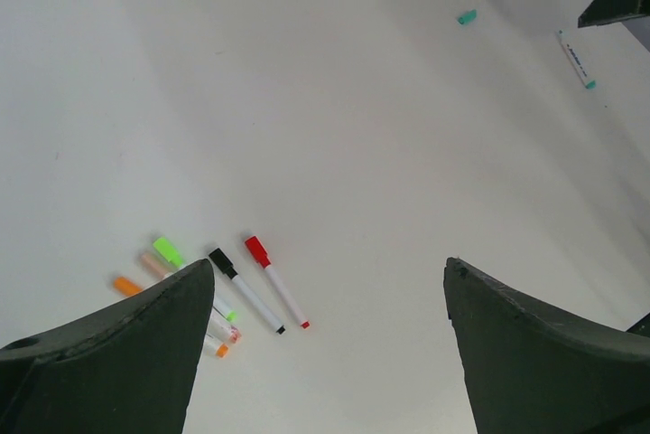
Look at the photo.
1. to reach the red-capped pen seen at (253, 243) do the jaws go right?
no
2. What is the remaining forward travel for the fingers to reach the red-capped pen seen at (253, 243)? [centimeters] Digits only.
14.8
